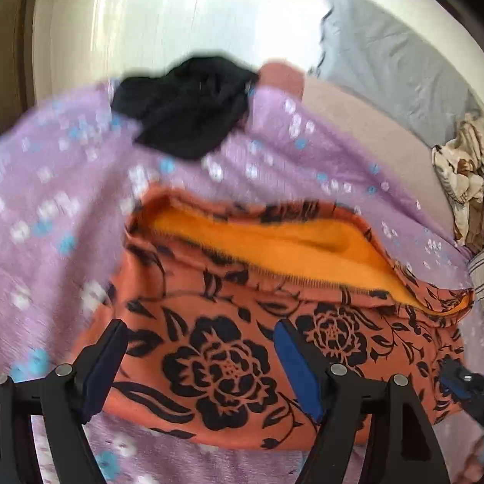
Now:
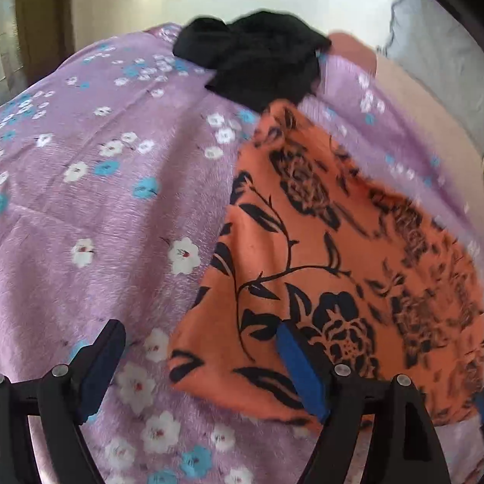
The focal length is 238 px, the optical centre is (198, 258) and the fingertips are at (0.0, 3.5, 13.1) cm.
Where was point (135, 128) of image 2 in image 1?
[68, 190]
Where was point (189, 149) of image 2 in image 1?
[108, 205]
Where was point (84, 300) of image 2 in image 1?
[22, 332]
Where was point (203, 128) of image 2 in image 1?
[123, 185]
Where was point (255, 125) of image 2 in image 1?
[171, 174]
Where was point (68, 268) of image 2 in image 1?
[11, 309]
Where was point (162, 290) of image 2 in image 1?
[74, 322]
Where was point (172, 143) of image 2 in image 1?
[93, 202]
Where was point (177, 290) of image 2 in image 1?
[83, 322]
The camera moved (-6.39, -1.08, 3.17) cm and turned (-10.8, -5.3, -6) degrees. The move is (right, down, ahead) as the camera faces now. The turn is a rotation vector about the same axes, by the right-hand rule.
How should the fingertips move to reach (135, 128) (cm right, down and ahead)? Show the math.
Same point in image 1: (68, 190)
Lens distortion: too large to triangulate
Estimated depth ~ 23.0 cm
Right of the camera ~ -7.0 cm
Down from the camera ~ -14.5 cm
Offset = (right, down, depth) - fingertips = (-7.0, -14.5, 23.0) - (0.0, 3.5, 13.1) = (-7.0, -18.0, 9.9) cm
Between the fingers? no
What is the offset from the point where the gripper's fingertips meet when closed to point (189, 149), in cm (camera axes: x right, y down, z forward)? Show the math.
Same point in image 1: (108, 205)
Lens distortion: too large to triangulate
Estimated depth ~ 22.0 cm
Right of the camera ~ -0.9 cm
Down from the camera ~ -10.9 cm
Offset = (right, down, depth) - fingertips = (-0.9, -10.9, 22.0) - (0.0, 3.5, 13.1) = (-0.9, -14.4, 8.9) cm
Between the fingers? no
